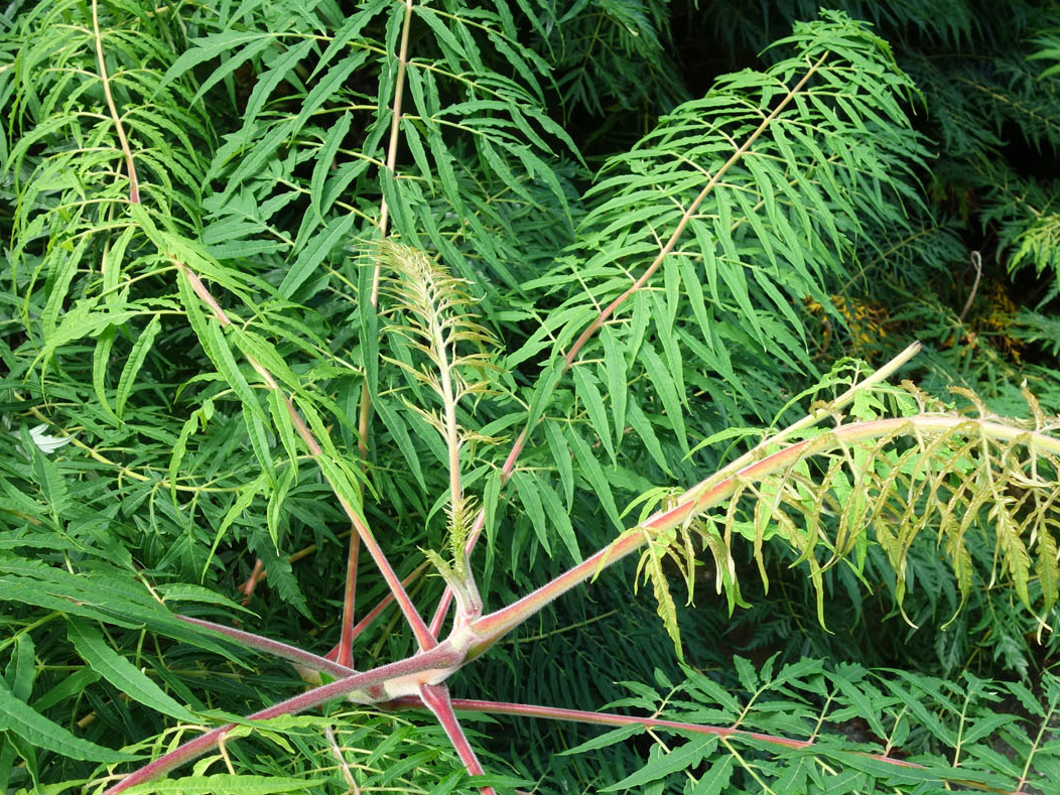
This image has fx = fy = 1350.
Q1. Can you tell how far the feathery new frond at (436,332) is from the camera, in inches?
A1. 34.0 inches.

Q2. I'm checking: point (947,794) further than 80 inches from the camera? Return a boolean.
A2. False

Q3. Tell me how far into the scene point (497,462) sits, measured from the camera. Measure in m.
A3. 0.970 meters.

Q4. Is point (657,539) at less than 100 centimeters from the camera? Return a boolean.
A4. True

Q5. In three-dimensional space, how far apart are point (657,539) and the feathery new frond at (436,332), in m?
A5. 0.209 meters.

